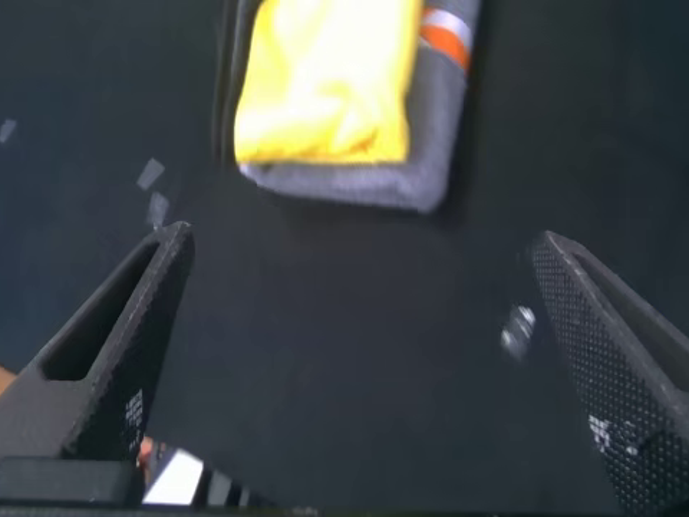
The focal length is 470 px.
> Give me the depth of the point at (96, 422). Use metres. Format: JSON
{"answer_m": 0.073}
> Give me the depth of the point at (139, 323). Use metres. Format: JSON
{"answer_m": 0.091}
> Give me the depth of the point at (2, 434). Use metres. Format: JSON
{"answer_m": 0.066}
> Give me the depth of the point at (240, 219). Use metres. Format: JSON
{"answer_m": 0.393}
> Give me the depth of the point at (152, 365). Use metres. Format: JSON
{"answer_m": 0.098}
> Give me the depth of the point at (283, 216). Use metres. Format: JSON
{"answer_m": 0.383}
